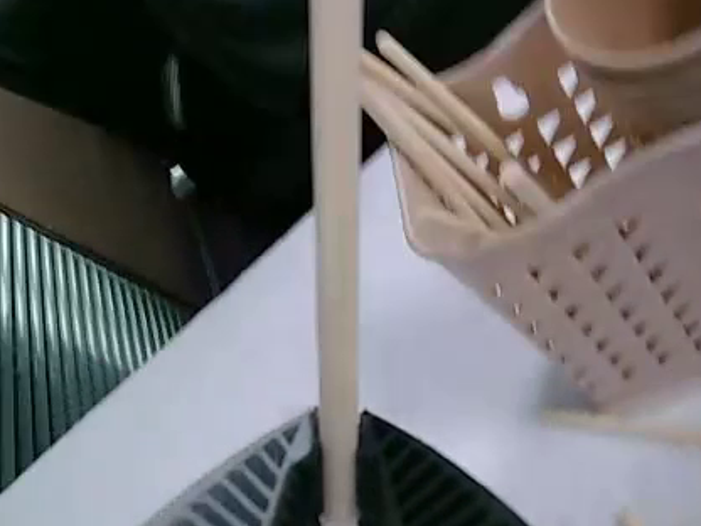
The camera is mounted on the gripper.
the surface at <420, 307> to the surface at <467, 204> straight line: 7 inches.
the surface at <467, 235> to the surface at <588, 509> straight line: 6 inches.
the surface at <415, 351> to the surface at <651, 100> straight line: 10 inches.
